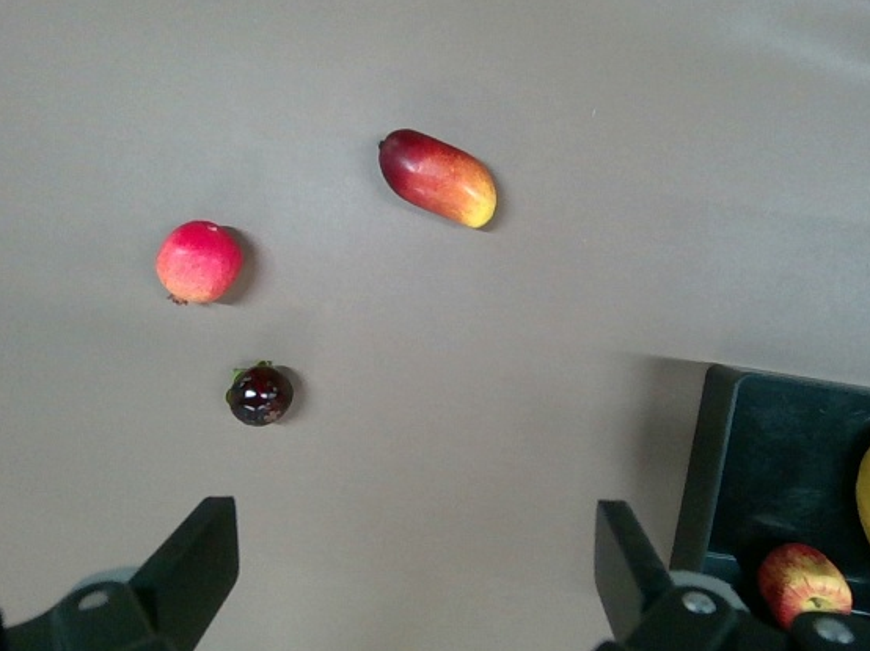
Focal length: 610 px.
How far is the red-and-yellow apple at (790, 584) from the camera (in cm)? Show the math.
Actual size ≈ 6.9 cm
Edge pixels: (760, 592), (840, 572)
Size in the image = √((840 − 760)² + (592 − 572)²) = 82 px
Distance = focal length × actual size / size in the image = 610 × 6.9 / 82 = 51.3 cm
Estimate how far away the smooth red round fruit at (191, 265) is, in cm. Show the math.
Actual size ≈ 7.6 cm
Edge pixels: (163, 281), (236, 242)
Size in the image = √((236 − 163)² + (281 − 242)²) = 83 px
Distance = focal length × actual size / size in the image = 610 × 7.6 / 83 = 55.9 cm
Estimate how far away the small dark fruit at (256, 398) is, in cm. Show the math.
Actual size ≈ 5.9 cm
Edge pixels: (238, 419), (280, 371)
Size in the image = √((280 − 238)² + (419 − 371)²) = 64 px
Distance = focal length × actual size / size in the image = 610 × 5.9 / 64 = 56.2 cm
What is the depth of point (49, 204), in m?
0.647
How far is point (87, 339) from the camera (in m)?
0.654
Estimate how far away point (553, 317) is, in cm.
60.1
